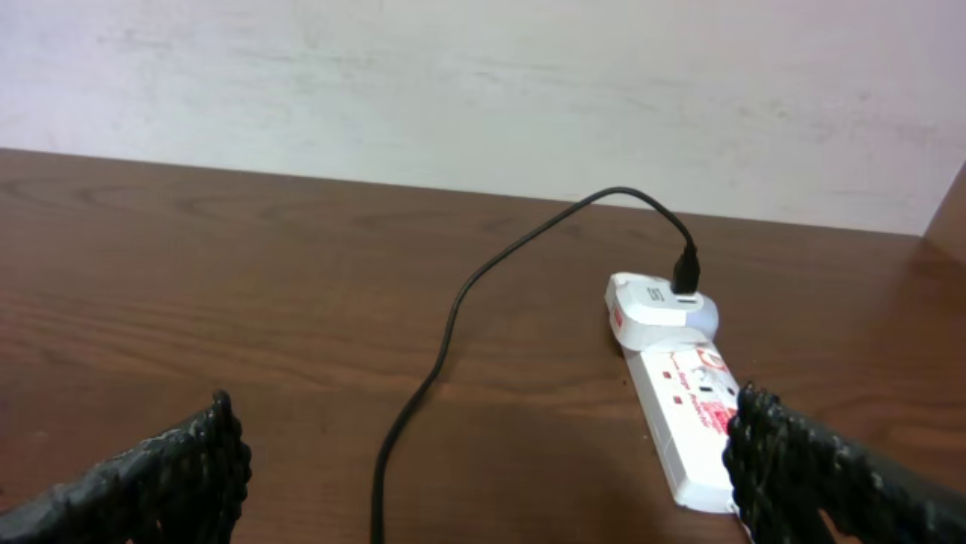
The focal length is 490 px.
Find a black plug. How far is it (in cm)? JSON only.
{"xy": [686, 266], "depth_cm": 33.9}
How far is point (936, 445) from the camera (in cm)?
32.5
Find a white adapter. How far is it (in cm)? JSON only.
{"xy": [661, 322], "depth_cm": 33.1}
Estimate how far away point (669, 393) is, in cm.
31.0
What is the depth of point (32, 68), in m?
0.551
